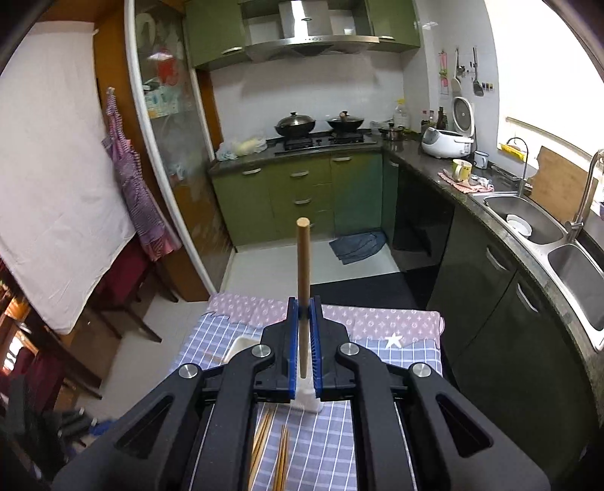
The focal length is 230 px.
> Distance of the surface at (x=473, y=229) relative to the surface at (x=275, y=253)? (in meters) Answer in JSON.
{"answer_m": 1.54}
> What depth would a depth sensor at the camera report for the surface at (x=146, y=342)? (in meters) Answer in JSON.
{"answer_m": 1.33}
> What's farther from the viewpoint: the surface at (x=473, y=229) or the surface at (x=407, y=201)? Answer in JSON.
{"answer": "surface at (x=407, y=201)"}
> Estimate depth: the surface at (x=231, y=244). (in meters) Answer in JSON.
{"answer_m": 1.97}
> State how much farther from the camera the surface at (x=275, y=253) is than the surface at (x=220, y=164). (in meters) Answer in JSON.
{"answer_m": 0.33}
